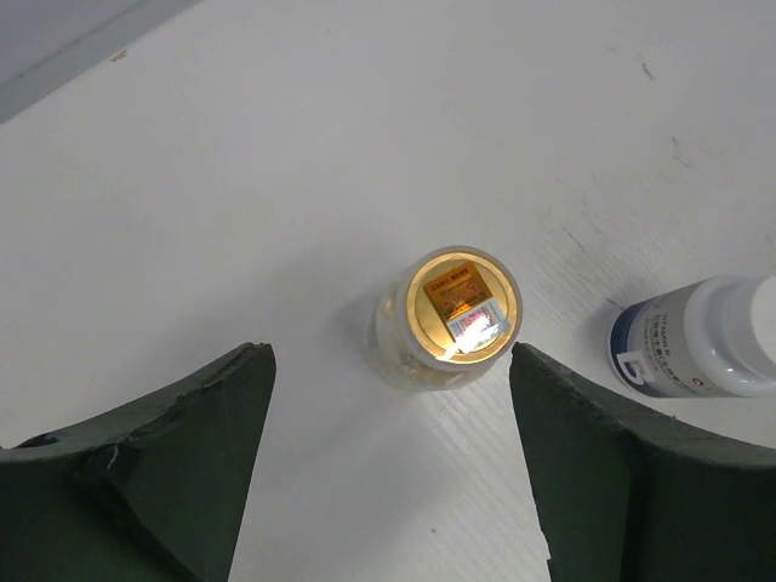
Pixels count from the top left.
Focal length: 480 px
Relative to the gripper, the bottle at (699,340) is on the right.
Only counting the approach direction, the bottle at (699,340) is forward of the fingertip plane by 1.0 in.
